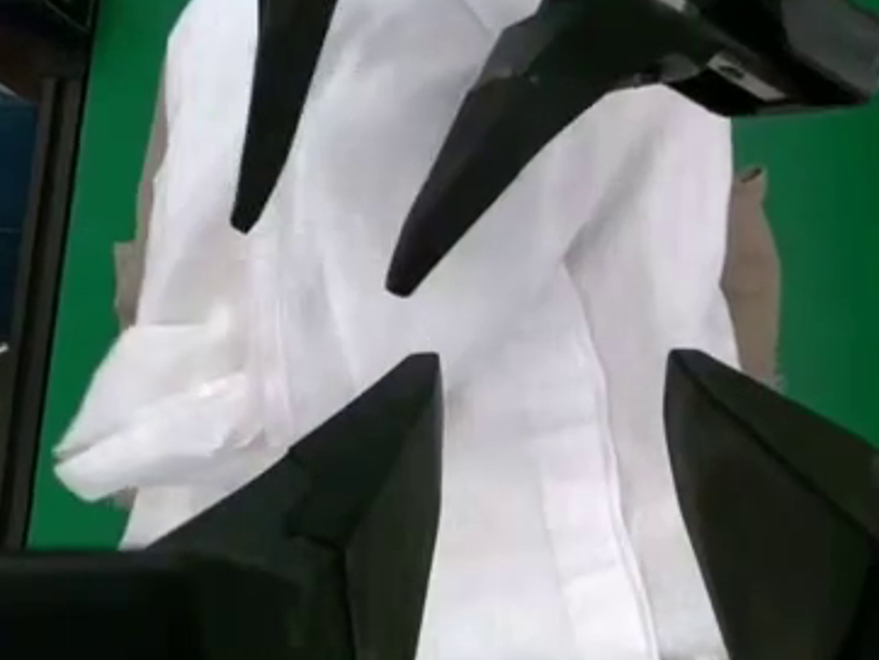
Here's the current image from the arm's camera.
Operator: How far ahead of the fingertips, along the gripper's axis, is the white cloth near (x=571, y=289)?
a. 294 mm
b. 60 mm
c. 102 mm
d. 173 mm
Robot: d
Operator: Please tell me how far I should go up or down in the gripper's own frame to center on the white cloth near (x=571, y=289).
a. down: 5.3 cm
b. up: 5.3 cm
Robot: a
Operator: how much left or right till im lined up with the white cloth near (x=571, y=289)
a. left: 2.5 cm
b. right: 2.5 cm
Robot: b
